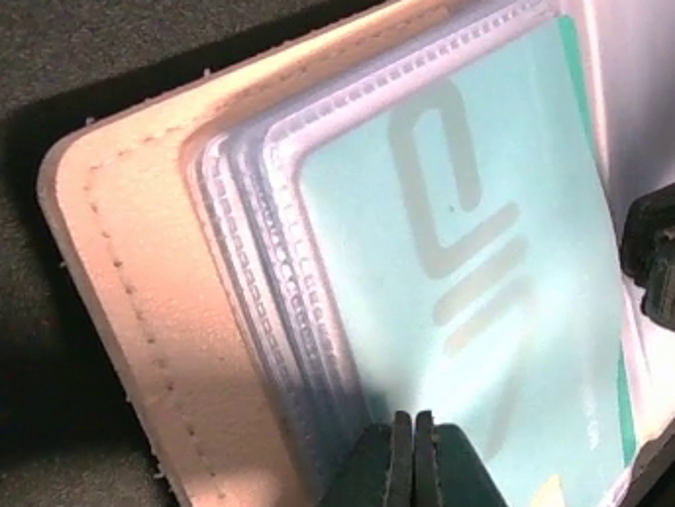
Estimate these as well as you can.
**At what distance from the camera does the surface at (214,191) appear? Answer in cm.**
about 7.9 cm

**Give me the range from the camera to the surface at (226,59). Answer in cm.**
about 8.6 cm

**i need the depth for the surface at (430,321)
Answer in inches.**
about 3.9 in

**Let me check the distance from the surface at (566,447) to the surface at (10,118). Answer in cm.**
about 9.5 cm

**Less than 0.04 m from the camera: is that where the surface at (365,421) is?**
no

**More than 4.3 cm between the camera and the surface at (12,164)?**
yes

